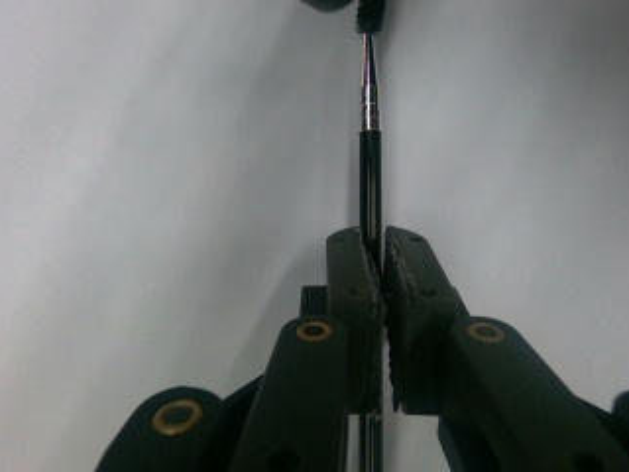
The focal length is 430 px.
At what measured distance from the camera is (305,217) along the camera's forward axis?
0.12 meters

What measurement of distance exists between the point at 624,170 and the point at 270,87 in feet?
0.34

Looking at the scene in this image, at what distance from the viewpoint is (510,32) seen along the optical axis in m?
0.12

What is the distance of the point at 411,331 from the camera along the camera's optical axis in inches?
2.88

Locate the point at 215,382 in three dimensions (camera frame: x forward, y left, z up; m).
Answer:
(0.117, 0.027, -0.040)

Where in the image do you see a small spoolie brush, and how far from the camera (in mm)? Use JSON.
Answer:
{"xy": [368, 148], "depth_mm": 108}

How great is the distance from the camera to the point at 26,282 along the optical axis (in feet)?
0.42

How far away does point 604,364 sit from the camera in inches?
4.12

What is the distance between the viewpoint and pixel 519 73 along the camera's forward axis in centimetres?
11.8

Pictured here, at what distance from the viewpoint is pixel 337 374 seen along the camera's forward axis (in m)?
0.06

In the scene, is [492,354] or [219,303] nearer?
[492,354]

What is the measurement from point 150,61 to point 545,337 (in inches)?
5.50

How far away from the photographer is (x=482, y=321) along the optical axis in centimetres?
7.1

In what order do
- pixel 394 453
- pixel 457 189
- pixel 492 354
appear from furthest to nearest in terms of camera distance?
pixel 457 189
pixel 394 453
pixel 492 354

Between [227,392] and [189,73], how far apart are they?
94 millimetres

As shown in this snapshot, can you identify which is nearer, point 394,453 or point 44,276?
point 394,453

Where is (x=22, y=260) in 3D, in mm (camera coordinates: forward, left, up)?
(130, 86, -7)
